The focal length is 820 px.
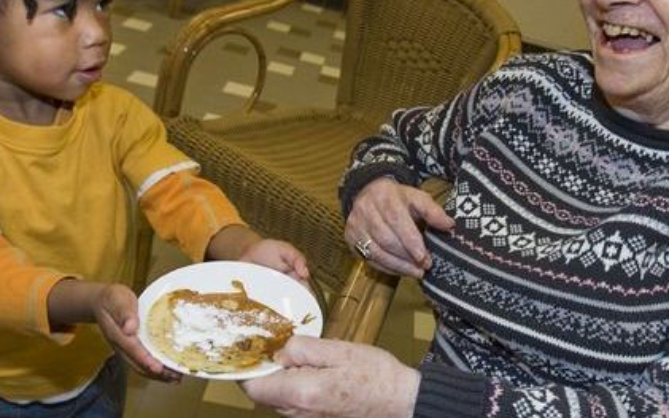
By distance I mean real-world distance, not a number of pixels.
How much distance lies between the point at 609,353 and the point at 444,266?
0.90ft

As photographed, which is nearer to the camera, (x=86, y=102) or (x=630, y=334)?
(x=630, y=334)

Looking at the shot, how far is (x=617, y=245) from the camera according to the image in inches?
40.5

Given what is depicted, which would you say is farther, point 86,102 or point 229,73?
point 229,73

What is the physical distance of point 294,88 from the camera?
419 cm

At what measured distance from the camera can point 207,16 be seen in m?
2.05

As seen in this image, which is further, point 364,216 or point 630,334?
point 364,216

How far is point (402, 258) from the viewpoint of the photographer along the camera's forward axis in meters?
1.20

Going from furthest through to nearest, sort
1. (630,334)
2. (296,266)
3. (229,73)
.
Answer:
(229,73)
(296,266)
(630,334)

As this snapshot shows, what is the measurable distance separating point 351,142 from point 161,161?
108 centimetres

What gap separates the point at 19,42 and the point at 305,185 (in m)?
0.97

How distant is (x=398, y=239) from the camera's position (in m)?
1.19

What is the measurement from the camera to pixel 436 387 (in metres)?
0.91

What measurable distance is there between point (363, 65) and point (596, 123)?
1287 mm

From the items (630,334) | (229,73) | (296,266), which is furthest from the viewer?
(229,73)

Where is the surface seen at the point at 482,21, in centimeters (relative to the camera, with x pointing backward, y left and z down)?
(-207, -37, -47)

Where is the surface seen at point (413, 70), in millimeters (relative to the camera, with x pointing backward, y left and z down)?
(-2267, -219, -378)

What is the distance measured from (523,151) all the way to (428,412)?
0.47 meters

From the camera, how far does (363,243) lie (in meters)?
1.25

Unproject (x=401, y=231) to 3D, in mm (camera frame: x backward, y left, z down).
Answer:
(-1186, -97, 32)

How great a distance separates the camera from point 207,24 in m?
2.04

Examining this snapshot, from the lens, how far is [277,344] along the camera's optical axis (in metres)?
0.99

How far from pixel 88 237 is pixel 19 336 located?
6.5 inches
